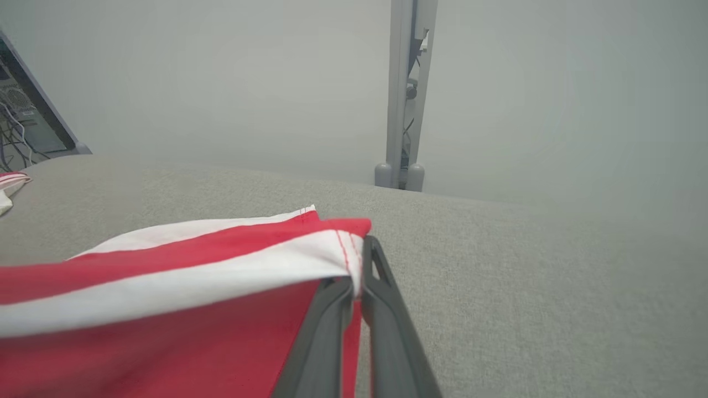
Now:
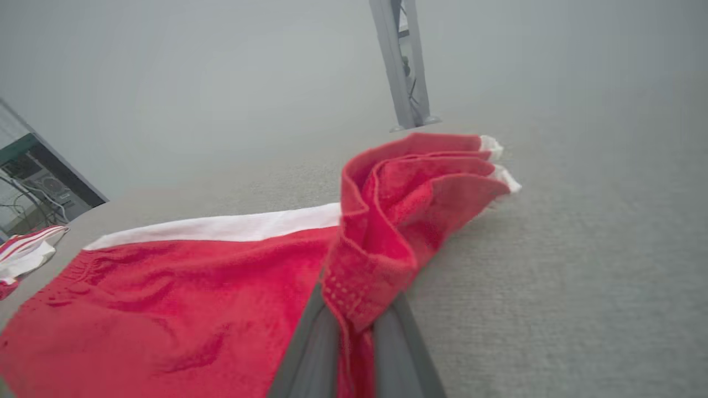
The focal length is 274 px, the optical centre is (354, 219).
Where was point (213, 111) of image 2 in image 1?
[210, 89]
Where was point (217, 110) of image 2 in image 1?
[215, 89]
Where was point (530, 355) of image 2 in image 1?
out of view
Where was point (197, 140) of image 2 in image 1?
[186, 110]
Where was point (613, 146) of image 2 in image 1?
[533, 284]
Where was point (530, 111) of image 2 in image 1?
[488, 218]
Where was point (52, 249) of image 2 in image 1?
[8, 201]
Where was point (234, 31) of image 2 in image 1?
[252, 23]
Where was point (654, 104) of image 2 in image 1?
[581, 249]
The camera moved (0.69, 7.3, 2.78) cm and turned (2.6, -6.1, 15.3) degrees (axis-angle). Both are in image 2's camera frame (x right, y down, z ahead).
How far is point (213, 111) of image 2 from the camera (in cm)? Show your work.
Match in image 1: (210, 89)
Lens distortion: small
Without the rotation = (210, 89) rotated by (-2.6, 6.1, -15.3) degrees = (222, 146)
Parallax in y = 146 − 111 = 35 px
Pixels from centre = 146 − 219 = -73 px
Depth = (focal length × move down − pixels from centre × move ahead) / parallax = (274 × 7.3 − (-73) × 2.78) / 35 = (2000.2 − (-202.94)) / 35 = 2203.14 / 35 = 62.9 cm
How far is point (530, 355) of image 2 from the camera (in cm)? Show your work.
Match in image 1: out of view, so can't triangulate
Estimated depth ≈ 11.2 cm
